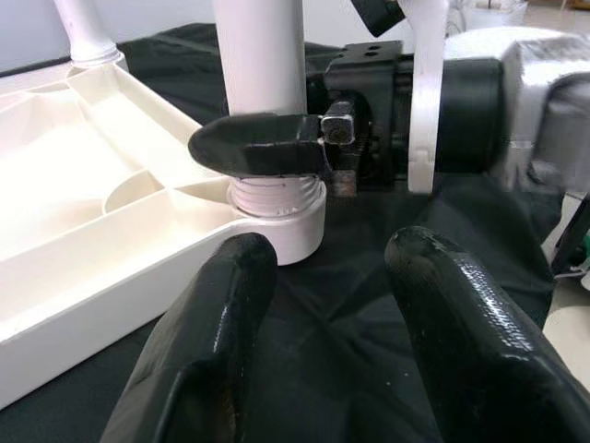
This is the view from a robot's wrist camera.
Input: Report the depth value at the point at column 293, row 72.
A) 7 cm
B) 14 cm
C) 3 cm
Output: B
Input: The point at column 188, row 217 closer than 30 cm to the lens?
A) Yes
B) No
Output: A
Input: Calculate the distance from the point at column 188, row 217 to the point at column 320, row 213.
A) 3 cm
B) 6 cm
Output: B
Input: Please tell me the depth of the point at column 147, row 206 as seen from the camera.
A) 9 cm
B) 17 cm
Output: B
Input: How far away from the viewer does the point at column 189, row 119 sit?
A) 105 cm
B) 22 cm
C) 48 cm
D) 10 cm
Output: B
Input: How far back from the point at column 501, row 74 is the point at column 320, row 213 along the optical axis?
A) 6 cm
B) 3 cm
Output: A
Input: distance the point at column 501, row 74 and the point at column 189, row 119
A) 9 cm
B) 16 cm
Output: B
